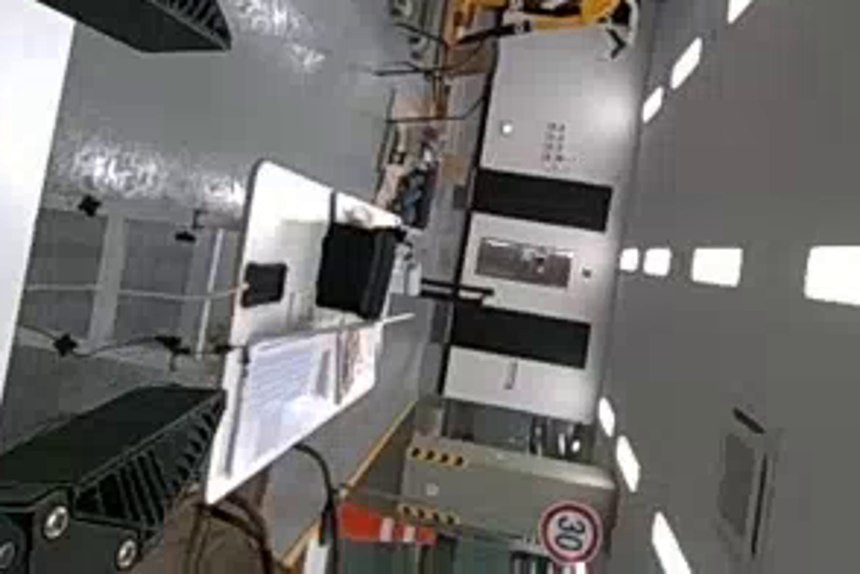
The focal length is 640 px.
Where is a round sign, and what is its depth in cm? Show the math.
Position in the image: (571, 528)
Edges: (542, 534), (601, 534)
Size in pixels = 601 − 542 = 59 px
Real size ≈ 41.7 cm
Distance = focal length × real size ÷ size in pixels = 640 × 41.7 ÷ 59 = 452.3 cm
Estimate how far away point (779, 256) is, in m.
3.920
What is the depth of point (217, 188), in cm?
234.4
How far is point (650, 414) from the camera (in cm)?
647.0
